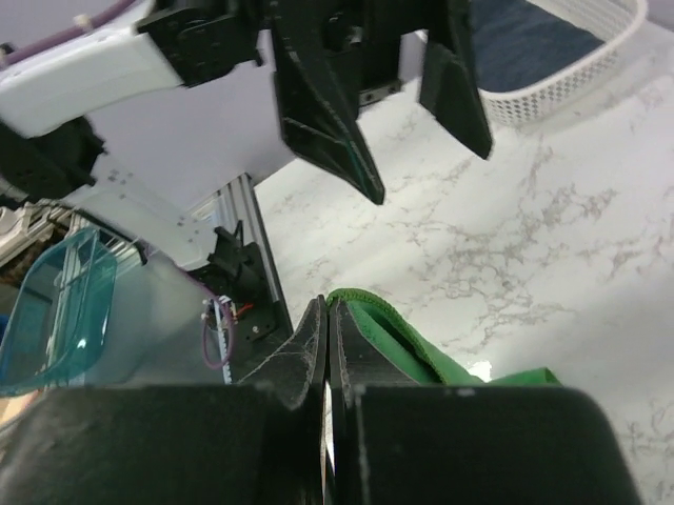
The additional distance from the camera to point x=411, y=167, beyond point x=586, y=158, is 14 cm.
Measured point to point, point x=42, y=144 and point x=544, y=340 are 58 cm apart.
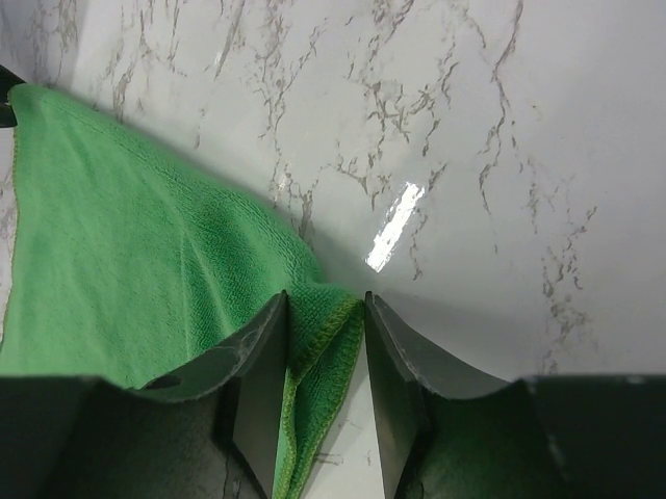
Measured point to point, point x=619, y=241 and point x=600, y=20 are 6 cm apart.
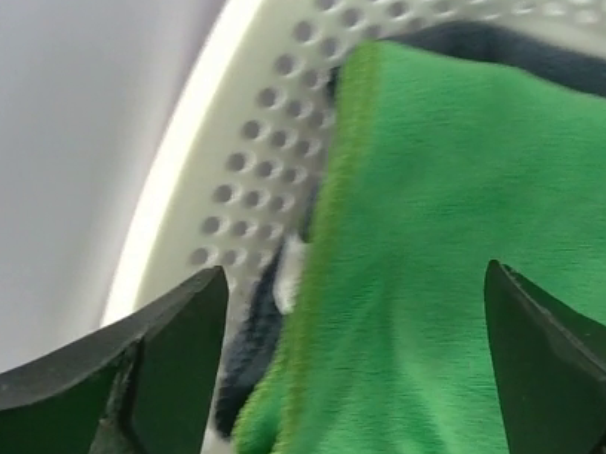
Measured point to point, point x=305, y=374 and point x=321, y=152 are 8 cm apart.
